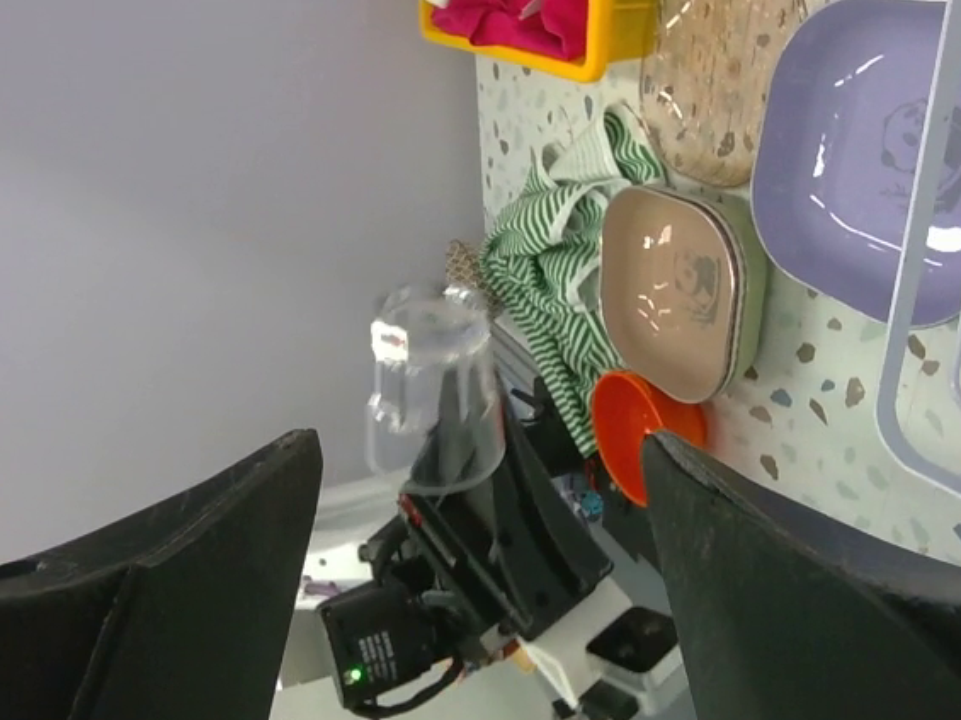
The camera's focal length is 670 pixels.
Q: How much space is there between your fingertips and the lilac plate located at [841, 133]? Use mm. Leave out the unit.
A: 319
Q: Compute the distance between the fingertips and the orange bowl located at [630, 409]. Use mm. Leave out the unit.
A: 437
